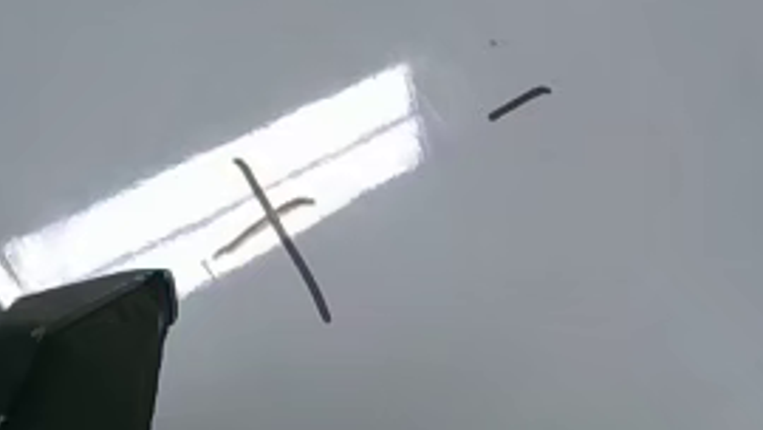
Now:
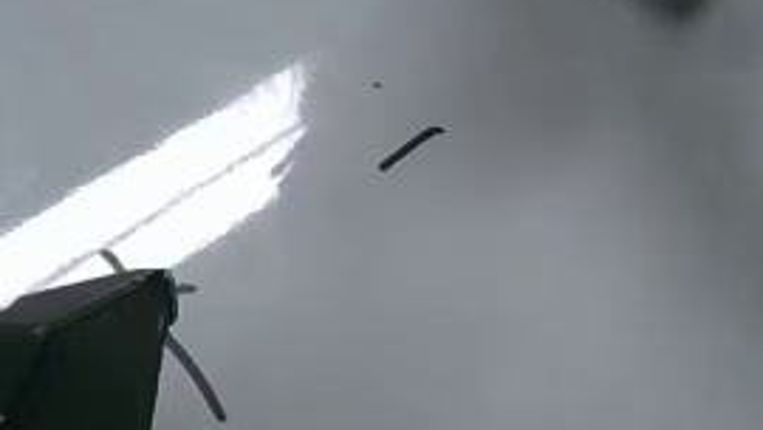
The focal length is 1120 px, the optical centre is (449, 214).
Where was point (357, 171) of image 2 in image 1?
[472, 122]
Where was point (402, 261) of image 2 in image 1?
[505, 207]
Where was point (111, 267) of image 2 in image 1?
[247, 177]
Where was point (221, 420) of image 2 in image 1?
[327, 322]
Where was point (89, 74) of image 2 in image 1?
[242, 6]
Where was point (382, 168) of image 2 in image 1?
[491, 118]
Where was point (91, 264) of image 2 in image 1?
[231, 173]
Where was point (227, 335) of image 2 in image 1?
[343, 251]
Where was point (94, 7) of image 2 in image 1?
out of view
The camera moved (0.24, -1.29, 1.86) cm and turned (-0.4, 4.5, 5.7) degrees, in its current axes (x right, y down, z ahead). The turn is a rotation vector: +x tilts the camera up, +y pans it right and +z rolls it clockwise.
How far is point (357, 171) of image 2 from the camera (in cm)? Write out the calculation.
In image 1: (472, 122)
Lens distortion: small
Without the rotation = (472, 122) rotated by (0.4, -4.5, -5.7) degrees = (374, 117)
Parallax in y = 117 - 171 = -54 px
Pixels from centre = 117 - 214 = -97 px
Depth = (focal length * move down - pixels from centre * move ahead) / parallax = (1120 * (-1.29) - (-97) * 1.86) / (-54) = (-1444.8 - (-180.42)) / (-54) = -1264.38 / (-54) = 23.4 cm
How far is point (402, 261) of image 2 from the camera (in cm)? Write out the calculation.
In image 1: (505, 207)
Lens distortion: small
Without the rotation = (505, 207) rotated by (0.4, -4.5, -5.7) degrees = (416, 198)
Parallax in y = 198 - 261 = -63 px
Pixels from centre = 198 - 214 = -16 px
Depth = (focal length * move down - pixels from centre * move ahead) / parallax = (1120 * (-1.29) - (-16) * 1.86) / (-63) = (-1444.8 - (-29.76)) / (-63) = -1415.04 / (-63) = 22.5 cm
